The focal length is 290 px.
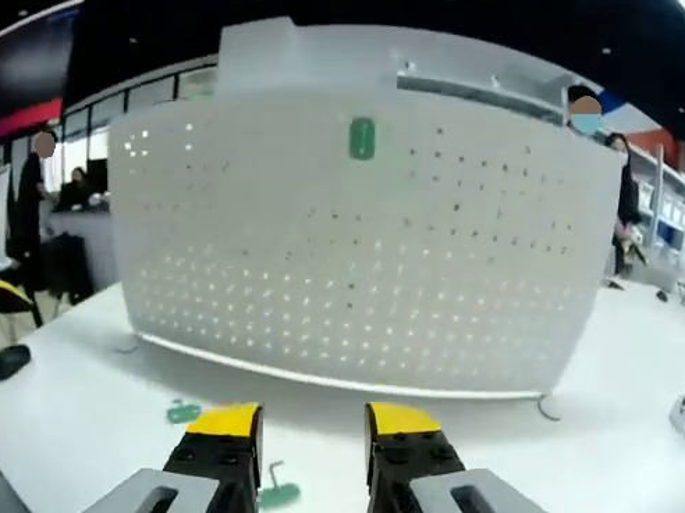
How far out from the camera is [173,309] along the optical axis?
382 mm

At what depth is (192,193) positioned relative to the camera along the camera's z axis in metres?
0.323

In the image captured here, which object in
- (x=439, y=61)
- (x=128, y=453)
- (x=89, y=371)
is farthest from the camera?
(x=439, y=61)

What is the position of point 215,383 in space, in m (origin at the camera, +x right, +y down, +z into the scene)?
(-0.172, 0.175, 0.352)

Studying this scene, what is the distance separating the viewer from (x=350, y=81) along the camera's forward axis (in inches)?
95.09

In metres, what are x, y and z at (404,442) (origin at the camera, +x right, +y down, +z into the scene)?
(0.020, 0.055, 0.075)

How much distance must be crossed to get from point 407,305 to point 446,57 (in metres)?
2.883

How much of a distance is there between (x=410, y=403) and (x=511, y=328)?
6.54 inches

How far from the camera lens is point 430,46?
87.16 inches

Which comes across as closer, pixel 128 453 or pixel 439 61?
pixel 128 453

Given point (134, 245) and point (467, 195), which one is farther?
point (134, 245)

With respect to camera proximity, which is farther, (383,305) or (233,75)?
(233,75)

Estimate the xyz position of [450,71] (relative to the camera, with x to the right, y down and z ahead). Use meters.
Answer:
(1.061, -1.746, 2.264)

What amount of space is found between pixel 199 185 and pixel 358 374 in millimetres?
316

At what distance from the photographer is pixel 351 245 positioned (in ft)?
1.048

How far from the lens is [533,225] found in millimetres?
286

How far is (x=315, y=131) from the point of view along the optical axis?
286 mm

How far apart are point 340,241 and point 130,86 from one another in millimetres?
4823

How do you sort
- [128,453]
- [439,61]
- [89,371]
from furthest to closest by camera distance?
[439,61] → [89,371] → [128,453]

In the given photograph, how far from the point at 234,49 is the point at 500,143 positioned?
119.93 inches

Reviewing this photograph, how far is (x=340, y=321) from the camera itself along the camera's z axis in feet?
1.144

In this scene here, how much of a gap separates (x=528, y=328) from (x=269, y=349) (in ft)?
1.143

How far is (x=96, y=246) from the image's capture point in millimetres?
1863
